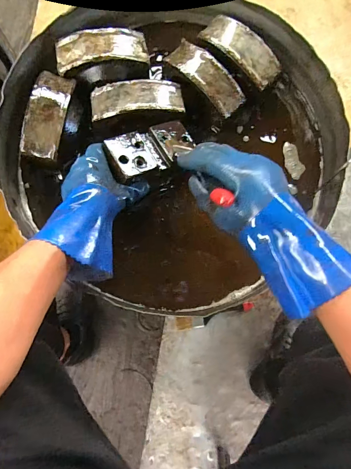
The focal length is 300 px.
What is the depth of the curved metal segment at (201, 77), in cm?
52.9
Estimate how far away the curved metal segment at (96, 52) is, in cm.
52.6
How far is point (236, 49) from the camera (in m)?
0.521
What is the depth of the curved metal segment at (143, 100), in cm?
51.4
